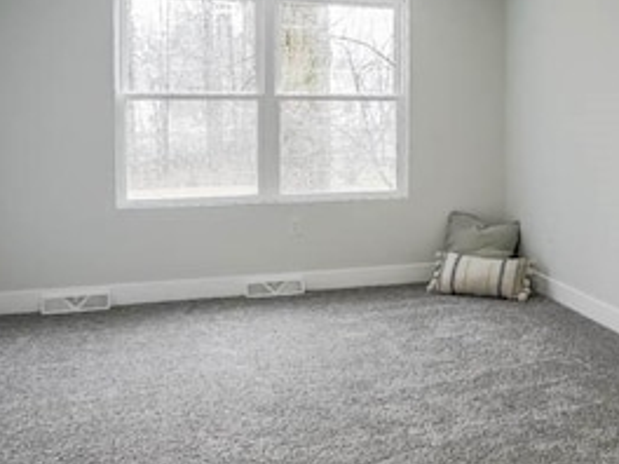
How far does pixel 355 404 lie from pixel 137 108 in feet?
8.63

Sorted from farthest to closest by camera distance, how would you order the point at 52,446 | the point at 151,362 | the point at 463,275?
1. the point at 463,275
2. the point at 151,362
3. the point at 52,446

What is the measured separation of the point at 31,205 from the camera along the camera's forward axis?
523 cm

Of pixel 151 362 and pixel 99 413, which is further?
pixel 151 362

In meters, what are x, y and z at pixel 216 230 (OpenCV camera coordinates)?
(-0.55, -0.02, 5.41)

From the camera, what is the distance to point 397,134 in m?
5.58

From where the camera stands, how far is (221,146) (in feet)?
17.8

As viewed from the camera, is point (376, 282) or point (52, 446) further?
point (376, 282)

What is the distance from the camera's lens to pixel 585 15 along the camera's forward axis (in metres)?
4.36

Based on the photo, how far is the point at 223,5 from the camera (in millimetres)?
5286

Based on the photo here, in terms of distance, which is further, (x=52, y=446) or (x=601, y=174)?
(x=601, y=174)

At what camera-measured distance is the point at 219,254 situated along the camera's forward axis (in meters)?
5.44

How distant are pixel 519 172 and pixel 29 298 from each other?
3.09m

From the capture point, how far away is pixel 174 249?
213 inches

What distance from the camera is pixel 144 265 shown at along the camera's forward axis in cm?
540

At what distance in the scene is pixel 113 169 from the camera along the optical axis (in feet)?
17.3

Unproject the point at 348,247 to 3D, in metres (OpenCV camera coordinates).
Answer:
(0.27, 0.09, 5.57)

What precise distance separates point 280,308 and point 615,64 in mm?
2449

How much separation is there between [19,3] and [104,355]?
6.96 ft

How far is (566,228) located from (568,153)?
0.46m

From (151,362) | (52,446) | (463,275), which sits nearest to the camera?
(52,446)

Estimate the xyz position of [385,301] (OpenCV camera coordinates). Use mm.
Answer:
(483, 421, 5167)

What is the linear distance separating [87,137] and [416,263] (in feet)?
7.26
